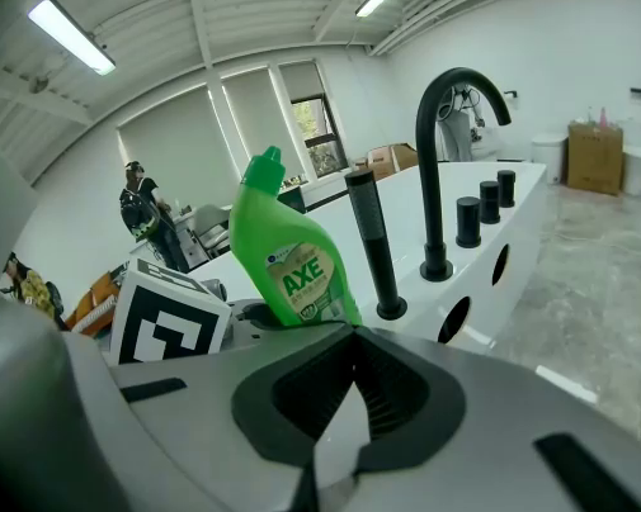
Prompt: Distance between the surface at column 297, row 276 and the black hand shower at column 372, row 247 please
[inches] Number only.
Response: 3.2

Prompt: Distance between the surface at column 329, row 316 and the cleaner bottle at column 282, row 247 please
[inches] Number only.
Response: 3.5

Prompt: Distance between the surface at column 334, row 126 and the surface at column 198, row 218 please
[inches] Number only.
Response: 105.2

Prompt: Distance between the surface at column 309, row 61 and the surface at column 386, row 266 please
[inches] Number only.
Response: 155.7

